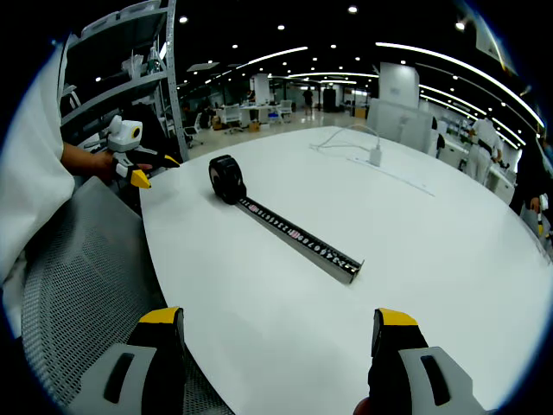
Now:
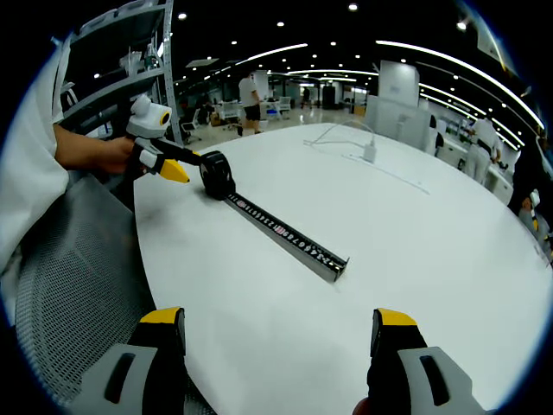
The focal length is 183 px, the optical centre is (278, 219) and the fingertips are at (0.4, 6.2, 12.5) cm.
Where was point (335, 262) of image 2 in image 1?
[351, 265]
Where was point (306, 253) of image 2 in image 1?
[321, 257]
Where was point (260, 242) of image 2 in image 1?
[273, 245]
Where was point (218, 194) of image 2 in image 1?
[229, 198]
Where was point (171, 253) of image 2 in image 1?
[180, 256]
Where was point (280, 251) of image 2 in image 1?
[294, 254]
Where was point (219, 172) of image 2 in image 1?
[231, 176]
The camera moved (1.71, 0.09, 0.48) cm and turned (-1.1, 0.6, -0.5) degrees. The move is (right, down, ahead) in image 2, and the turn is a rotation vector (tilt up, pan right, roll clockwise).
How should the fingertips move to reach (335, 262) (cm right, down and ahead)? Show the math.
Match in image 1: (351, 265)
Lens distortion: too large to triangulate
Depth by eye ≈ 19.7 cm
Right of the camera ≈ 6.5 cm
Down from the camera ≈ 5.0 cm
From the fingertips = (right, down, depth) − fingertips = (6.5, 5.0, 19.7) − (0.4, 6.2, 12.5) = (6.1, -1.2, 7.2) cm
Is that point where the fingertips would close? no
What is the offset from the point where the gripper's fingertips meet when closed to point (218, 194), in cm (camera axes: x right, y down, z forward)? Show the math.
Match in image 1: (229, 198)
Lens distortion: small
With the camera's turn undone = (229, 198) rotated by (1.1, -0.6, 0.5) degrees = (227, 194)
Shift in x = 227 − 218 = 9 px, too small to triangulate
Depth by eye ≈ 33.8 cm
Right of the camera ≈ -11.6 cm
Down from the camera ≈ -4.8 cm
From the fingertips = (right, down, depth) − fingertips = (-11.6, -4.8, 33.8) − (0.4, 6.2, 12.5) = (-12.0, -11.0, 21.3) cm
Is that point where the fingertips would close? no
